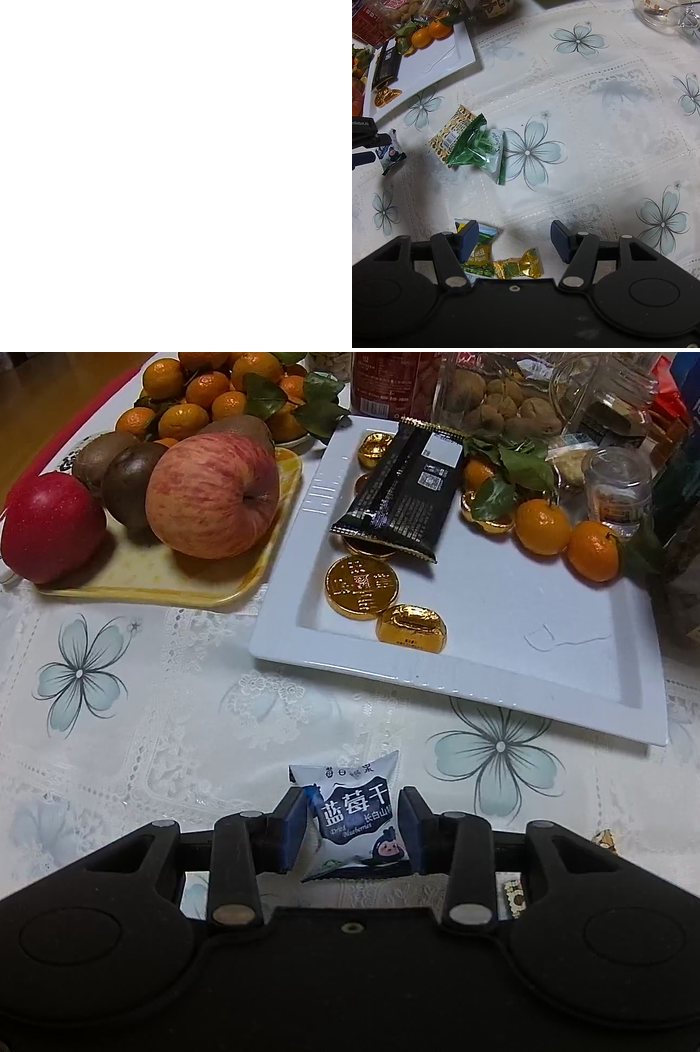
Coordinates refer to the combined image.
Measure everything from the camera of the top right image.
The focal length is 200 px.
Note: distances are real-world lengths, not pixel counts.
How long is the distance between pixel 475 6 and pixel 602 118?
258 mm

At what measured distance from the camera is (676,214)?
18.4 cm

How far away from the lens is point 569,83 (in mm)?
227

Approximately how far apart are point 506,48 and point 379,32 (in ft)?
1.099

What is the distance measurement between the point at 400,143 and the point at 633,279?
0.326 metres

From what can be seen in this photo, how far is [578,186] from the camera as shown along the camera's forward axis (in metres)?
0.213

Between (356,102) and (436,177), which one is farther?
(356,102)

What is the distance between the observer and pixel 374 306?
34mm

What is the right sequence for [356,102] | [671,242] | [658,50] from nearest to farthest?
[671,242], [658,50], [356,102]

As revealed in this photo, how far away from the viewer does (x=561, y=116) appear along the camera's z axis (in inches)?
8.87

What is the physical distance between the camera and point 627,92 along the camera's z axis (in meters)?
0.211

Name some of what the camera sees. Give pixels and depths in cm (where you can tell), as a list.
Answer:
- gold-wrapped candy [518, 265]: 19.8 cm
- patterned brown packet [449, 134]: 22.9 cm
- green pea packet [479, 254]: 20.3 cm
- glass bowl [664, 13]

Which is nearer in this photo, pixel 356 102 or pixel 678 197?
pixel 678 197

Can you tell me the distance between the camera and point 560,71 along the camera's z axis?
0.231 metres

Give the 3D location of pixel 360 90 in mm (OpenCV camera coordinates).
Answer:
(-362, -186, 298)

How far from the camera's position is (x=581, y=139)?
218 mm

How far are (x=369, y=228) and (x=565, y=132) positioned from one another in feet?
1.175

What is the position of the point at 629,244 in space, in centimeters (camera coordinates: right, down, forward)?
(4.8, 3.2, 7.9)
